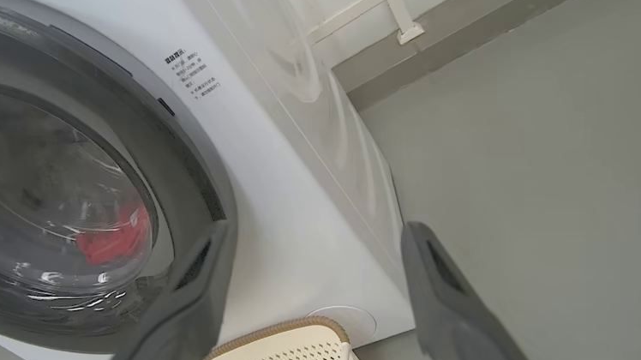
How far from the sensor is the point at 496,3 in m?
1.18

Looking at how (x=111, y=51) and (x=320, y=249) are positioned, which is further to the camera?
(x=320, y=249)

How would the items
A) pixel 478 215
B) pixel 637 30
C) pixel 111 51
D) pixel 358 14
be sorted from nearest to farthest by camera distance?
pixel 111 51, pixel 478 215, pixel 637 30, pixel 358 14

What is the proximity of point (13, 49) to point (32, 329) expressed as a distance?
42.1cm

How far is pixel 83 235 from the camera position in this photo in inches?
23.84

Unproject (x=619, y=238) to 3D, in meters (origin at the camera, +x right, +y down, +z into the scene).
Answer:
(0.408, 0.081, 0.579)

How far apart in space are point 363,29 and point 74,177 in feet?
3.61

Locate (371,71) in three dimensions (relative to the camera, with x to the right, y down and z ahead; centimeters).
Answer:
(15.0, -32.6, 129.2)

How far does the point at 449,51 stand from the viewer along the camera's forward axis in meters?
1.21

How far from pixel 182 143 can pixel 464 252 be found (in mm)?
513

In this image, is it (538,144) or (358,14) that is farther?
(358,14)

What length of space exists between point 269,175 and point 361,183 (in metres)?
0.23

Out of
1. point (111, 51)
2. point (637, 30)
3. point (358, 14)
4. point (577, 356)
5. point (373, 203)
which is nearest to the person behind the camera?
point (111, 51)

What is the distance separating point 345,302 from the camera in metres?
0.58

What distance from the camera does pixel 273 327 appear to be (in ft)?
1.97

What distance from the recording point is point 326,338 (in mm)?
575

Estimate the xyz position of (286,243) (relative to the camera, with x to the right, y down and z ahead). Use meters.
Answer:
(-0.043, 0.079, 0.511)

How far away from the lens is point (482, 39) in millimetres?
1190

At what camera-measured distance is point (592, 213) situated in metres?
0.63

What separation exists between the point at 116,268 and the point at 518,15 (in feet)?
3.76

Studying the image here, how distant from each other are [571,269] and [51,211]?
742 millimetres

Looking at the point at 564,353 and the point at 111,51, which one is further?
the point at 564,353

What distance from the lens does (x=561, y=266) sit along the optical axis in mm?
595
